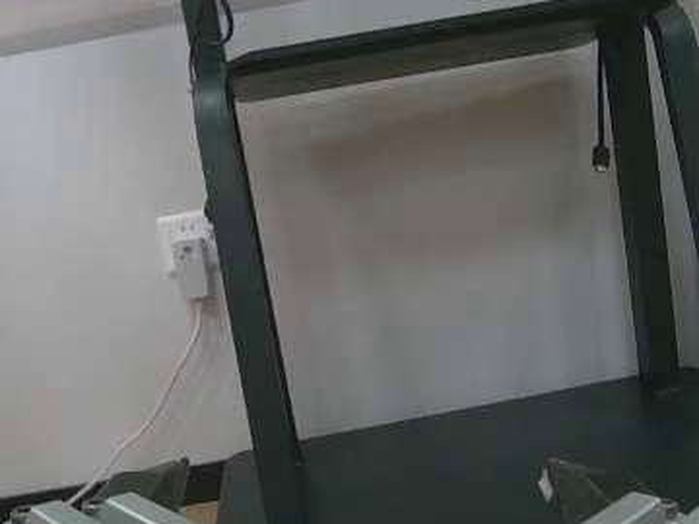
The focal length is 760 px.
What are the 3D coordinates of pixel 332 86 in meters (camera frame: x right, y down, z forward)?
(-0.022, -0.227, 0.996)

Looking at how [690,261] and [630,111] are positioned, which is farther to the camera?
[690,261]

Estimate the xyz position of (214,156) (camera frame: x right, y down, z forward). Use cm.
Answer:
(-14.5, -11.3, 81.9)

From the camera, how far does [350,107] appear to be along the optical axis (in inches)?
42.68

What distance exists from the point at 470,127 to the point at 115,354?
0.616 metres

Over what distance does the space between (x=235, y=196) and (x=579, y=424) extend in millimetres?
533

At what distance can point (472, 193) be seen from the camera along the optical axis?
3.636 ft

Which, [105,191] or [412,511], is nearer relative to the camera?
[412,511]

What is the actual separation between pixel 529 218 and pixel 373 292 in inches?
9.86

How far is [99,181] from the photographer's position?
108.4 cm

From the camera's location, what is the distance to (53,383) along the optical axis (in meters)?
1.117

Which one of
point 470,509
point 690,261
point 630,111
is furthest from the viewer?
point 690,261

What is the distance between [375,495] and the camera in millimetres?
873

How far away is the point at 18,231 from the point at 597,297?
2.798ft

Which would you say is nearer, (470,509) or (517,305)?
(470,509)

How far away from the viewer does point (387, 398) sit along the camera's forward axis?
1136 millimetres

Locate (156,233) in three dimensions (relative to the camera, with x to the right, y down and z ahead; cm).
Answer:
(-28.0, -4.0, 109.7)

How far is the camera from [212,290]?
108.9cm

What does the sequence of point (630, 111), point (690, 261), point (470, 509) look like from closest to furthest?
point (470, 509) < point (630, 111) < point (690, 261)

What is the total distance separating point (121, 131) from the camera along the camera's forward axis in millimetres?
1077

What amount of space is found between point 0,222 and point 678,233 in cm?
95.8

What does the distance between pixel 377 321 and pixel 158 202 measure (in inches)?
14.25

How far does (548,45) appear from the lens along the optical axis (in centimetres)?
98.2
